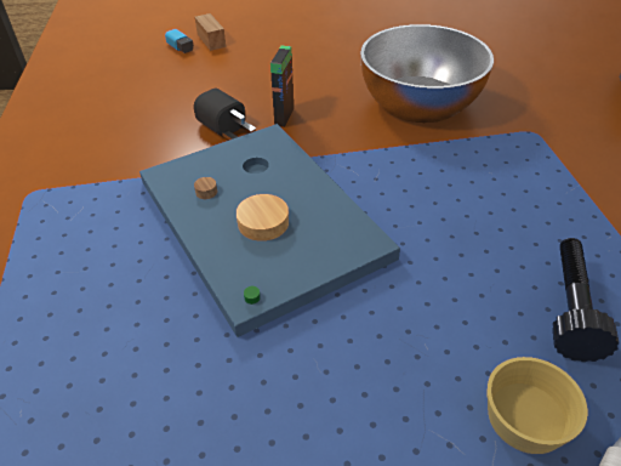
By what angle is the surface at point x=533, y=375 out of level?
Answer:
Roughly 78°
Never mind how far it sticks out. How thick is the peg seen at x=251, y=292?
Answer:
Roughly 1 centimetre
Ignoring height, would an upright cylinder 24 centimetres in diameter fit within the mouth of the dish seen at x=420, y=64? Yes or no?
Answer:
No
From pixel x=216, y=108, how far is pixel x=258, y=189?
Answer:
Roughly 11 centimetres
